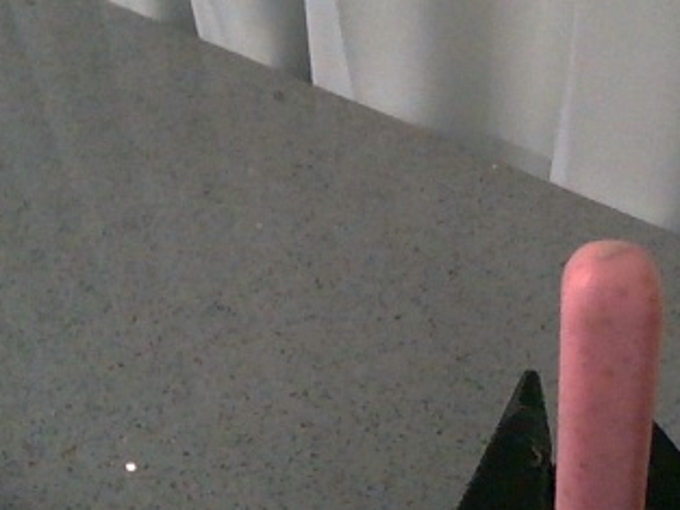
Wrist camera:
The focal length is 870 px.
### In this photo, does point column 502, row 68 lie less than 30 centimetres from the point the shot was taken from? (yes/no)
no

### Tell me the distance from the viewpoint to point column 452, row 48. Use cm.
55.7

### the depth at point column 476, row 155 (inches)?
23.1

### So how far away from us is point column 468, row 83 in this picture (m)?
0.573

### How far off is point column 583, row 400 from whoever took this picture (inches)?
2.6

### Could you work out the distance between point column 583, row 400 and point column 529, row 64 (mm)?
492

